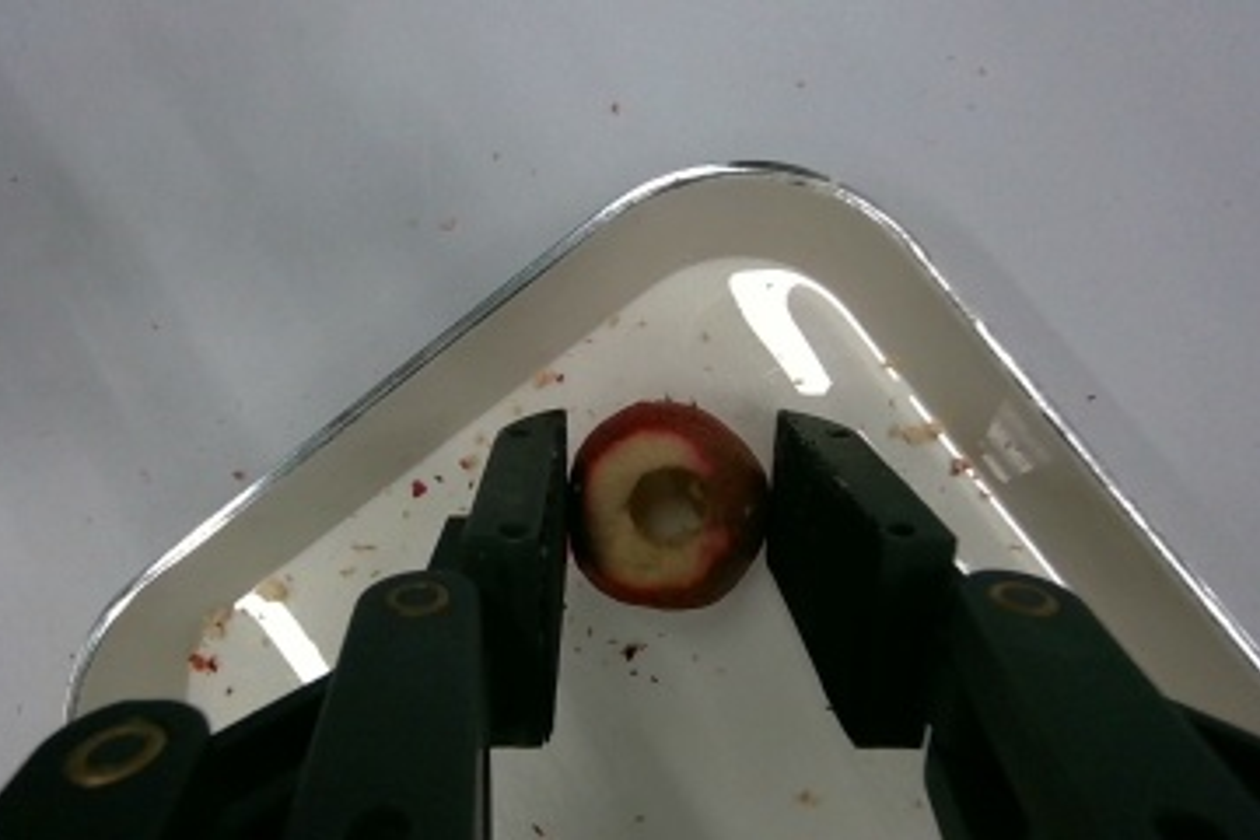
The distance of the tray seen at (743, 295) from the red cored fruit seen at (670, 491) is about 0.05 m.
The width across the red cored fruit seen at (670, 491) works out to 0.02 m.
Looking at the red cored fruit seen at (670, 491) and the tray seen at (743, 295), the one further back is the tray.
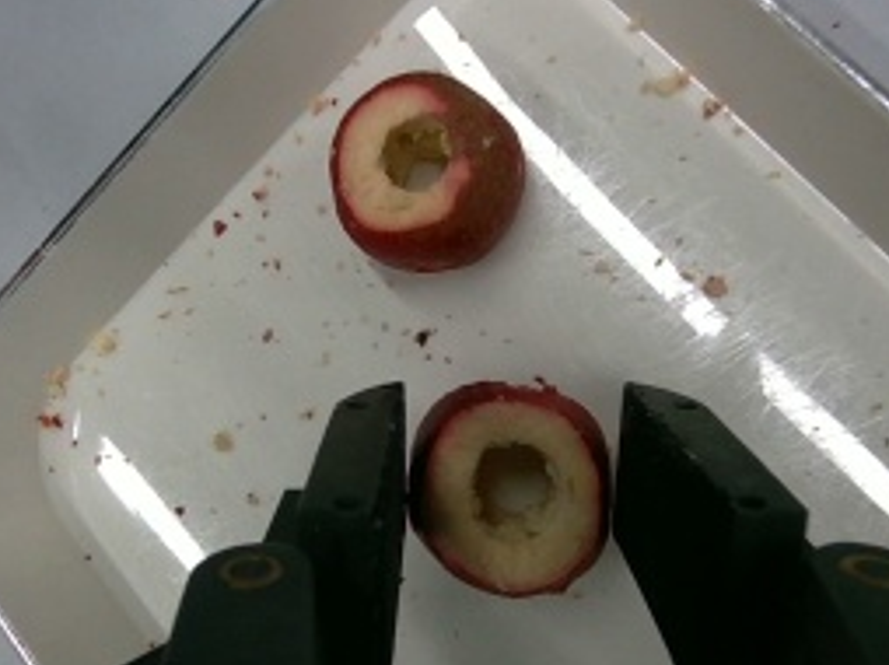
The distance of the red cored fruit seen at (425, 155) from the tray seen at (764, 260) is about 0.05 m.
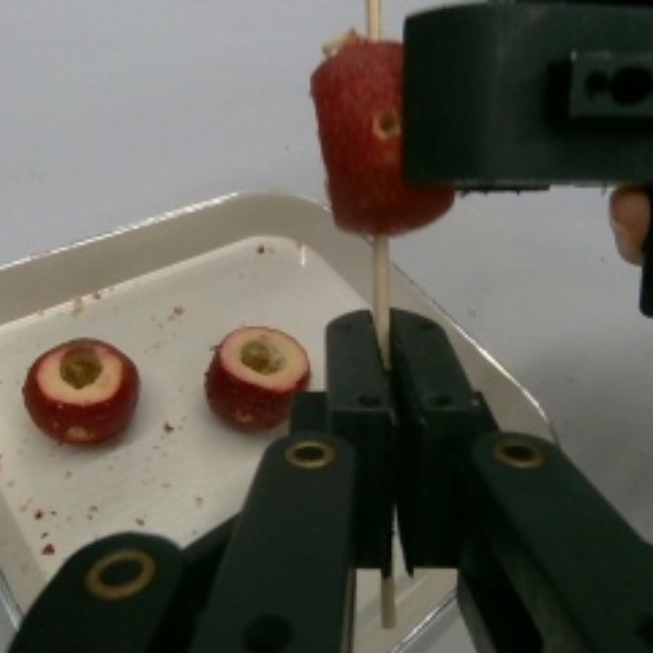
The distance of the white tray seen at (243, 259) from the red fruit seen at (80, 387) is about 0.09 m.
